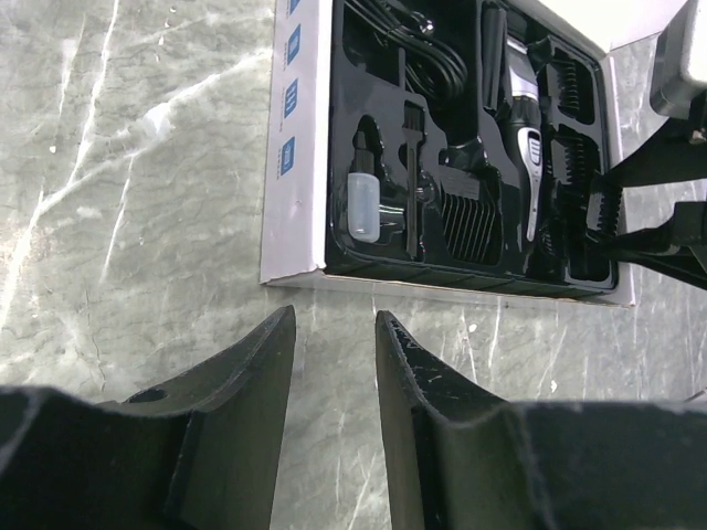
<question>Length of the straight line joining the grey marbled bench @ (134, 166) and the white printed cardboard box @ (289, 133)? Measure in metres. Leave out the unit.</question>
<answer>0.073</answer>
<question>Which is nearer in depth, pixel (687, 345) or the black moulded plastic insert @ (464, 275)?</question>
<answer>black moulded plastic insert @ (464, 275)</answer>
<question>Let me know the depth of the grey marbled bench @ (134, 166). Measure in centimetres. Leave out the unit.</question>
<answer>19.7</answer>
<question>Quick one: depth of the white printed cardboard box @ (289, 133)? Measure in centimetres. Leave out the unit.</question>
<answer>20.7</answer>
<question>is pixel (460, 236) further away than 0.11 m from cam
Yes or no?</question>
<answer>Yes.</answer>
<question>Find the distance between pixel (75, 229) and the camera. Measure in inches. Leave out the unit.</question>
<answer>7.1</answer>
